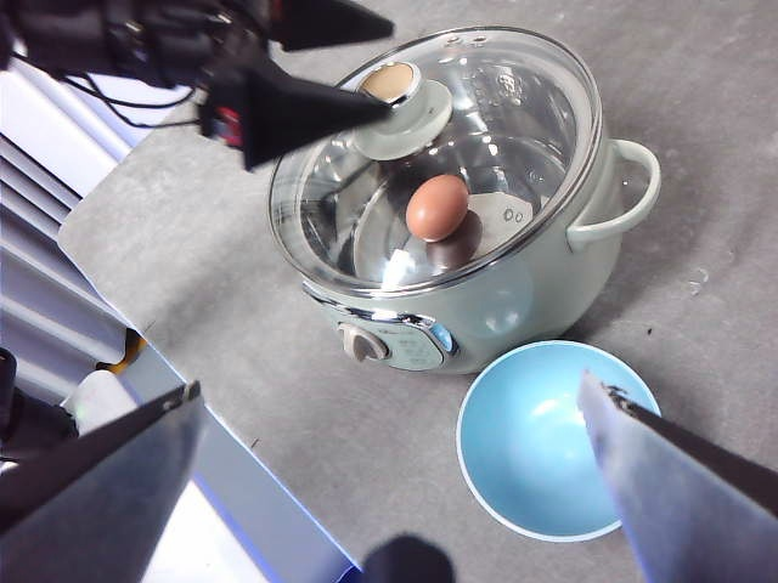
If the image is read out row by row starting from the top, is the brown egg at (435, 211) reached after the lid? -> yes
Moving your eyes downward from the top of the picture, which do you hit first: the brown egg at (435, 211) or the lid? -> the lid
